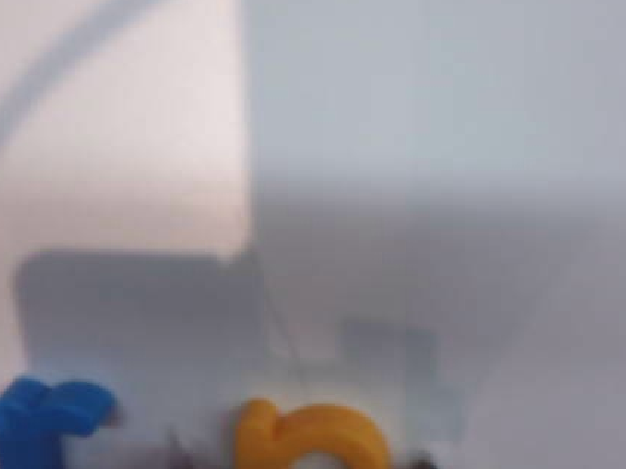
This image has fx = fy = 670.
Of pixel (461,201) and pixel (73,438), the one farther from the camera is pixel (73,438).
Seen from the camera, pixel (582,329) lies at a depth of 8.9 centimetres.
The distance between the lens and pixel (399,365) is 9.5 centimetres.
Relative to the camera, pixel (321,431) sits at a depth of 9.5 centimetres.
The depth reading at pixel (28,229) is 9.5 centimetres.
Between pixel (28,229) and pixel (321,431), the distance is 4.9 centimetres.
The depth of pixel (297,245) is 9.1 centimetres.
